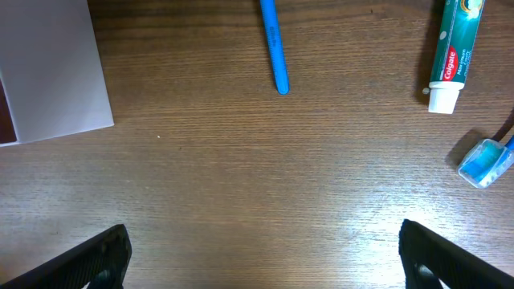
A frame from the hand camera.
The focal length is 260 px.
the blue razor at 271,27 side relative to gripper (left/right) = Right.
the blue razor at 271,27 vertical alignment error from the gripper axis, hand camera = Up: 2.7 inches.
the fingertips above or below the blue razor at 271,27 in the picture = Below.
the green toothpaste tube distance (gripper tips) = 7.8 inches.
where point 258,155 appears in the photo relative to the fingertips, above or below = Above.
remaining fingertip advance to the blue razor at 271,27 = 5.9 inches.
